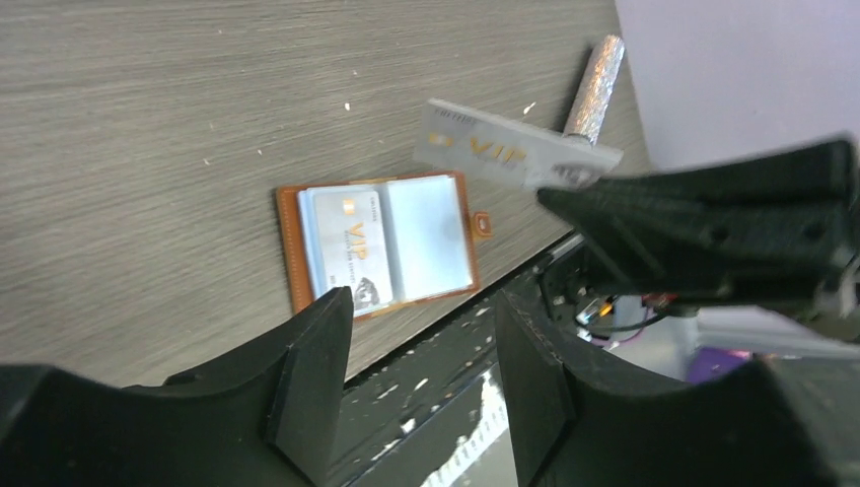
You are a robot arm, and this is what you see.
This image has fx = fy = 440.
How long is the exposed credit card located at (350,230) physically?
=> about 86 mm
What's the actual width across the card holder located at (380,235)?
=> about 101 mm
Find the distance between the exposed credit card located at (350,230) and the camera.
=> about 317 mm
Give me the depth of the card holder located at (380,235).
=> about 334 mm
